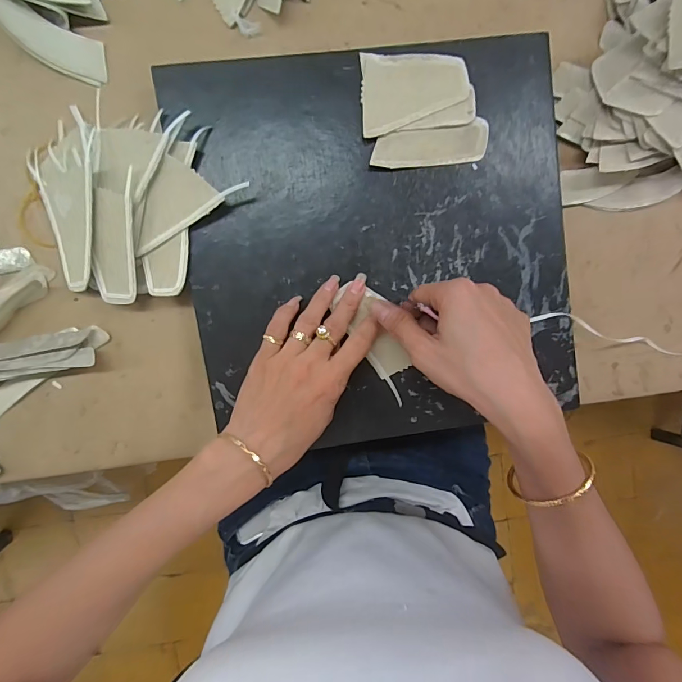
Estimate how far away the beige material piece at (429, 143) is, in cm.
31.5
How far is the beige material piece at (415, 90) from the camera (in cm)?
30.9
